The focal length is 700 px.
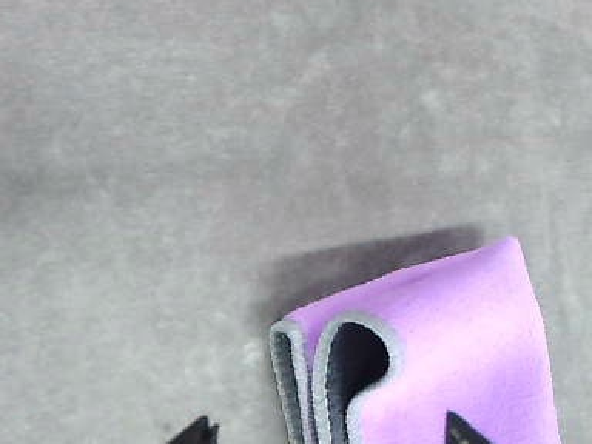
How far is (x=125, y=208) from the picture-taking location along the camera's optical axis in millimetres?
268

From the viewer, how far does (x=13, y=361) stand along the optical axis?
9.64 inches

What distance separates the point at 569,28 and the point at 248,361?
0.25 meters

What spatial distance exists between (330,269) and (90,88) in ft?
0.39

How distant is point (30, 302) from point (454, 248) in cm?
18.4

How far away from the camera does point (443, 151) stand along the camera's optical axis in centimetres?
33.0

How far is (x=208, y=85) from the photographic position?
28.9 cm

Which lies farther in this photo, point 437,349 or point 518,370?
point 518,370

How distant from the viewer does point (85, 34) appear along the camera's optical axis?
272 mm

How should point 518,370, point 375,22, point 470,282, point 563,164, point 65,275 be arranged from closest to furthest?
point 65,275 < point 470,282 < point 518,370 < point 375,22 < point 563,164

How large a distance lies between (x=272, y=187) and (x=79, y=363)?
0.10 metres

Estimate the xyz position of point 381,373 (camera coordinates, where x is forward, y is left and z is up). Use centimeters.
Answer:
(27.4, -3.4, -6.1)

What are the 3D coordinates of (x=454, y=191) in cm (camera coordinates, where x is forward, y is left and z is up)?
(32.9, -7.5, 1.4)

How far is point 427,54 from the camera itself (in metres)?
0.34

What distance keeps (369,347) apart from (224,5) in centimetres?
15.2

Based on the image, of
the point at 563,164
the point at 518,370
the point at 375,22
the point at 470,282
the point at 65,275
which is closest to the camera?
the point at 65,275

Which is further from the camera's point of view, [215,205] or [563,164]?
[563,164]

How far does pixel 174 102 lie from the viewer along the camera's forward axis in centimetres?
28.2

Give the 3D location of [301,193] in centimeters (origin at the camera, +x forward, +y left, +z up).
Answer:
(29.8, -0.2, 1.2)

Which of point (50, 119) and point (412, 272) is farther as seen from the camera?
point (412, 272)

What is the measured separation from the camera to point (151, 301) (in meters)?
0.27

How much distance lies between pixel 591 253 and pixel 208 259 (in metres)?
0.20

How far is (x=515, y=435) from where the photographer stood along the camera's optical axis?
0.30 meters
